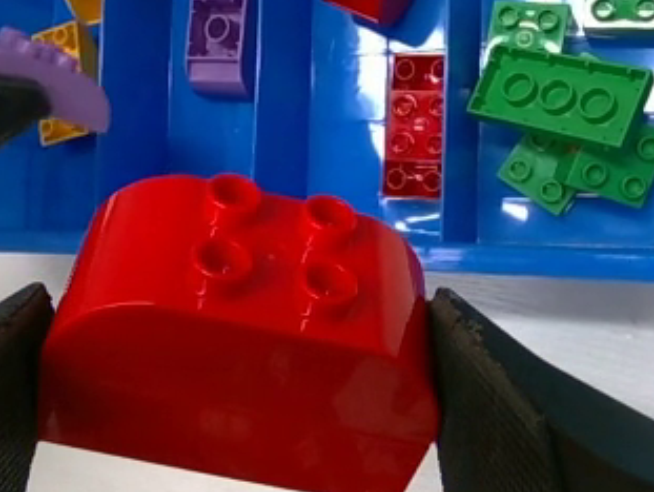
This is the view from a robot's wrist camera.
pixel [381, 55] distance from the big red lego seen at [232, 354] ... 0.29 metres
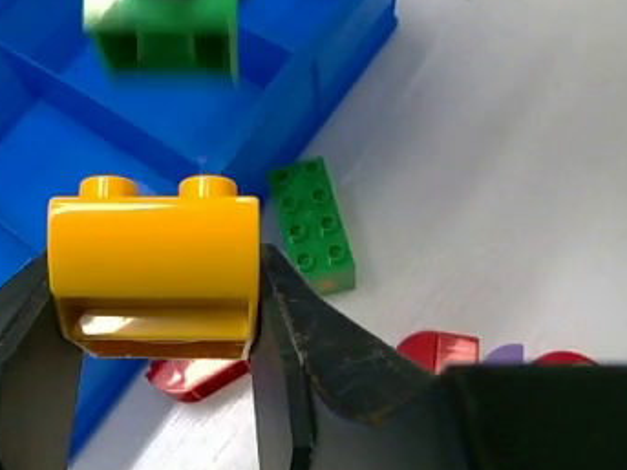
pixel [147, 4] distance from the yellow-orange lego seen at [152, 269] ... 0.06 metres
